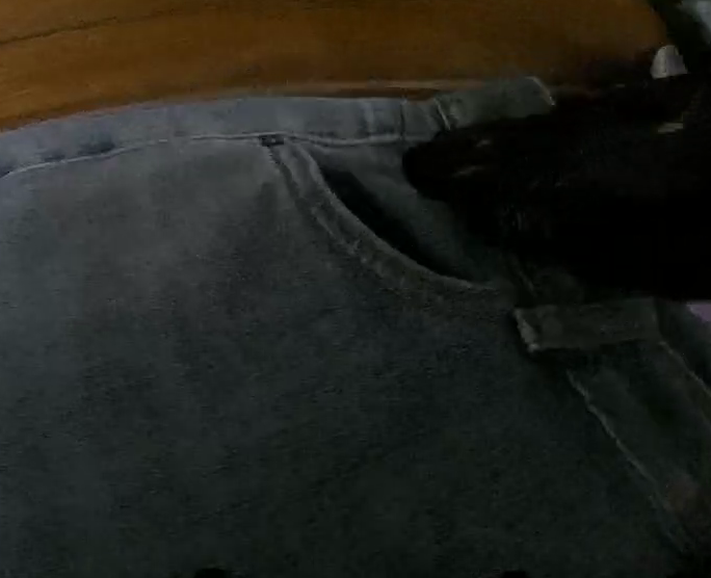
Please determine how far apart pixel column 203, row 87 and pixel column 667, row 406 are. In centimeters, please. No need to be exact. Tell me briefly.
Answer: My estimate is 20 cm.
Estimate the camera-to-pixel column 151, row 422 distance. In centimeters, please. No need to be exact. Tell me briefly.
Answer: 12 cm, roughly.
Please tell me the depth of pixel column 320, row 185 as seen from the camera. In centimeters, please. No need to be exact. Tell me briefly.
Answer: The depth is 16 cm.
